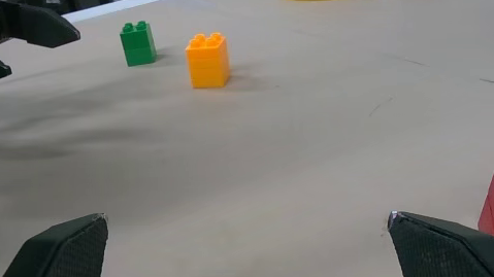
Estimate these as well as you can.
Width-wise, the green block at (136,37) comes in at 33 millimetres.
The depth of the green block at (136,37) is 441 millimetres.
